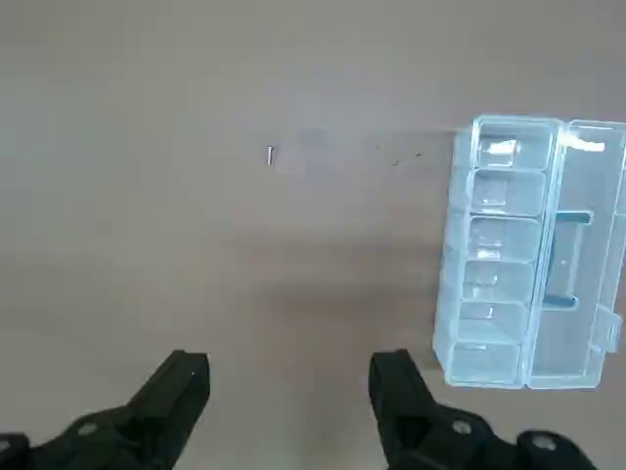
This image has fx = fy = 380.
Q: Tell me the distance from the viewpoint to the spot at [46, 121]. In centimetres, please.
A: About 56.7 centimetres.
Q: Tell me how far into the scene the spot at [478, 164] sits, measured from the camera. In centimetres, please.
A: About 55.5 centimetres.
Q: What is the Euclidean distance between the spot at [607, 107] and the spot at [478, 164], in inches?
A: About 7.7 inches.
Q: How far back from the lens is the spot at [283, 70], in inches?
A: About 21.5 inches.
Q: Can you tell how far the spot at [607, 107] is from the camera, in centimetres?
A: About 53.8 centimetres.
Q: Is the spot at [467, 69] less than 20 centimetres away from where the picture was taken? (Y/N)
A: N.
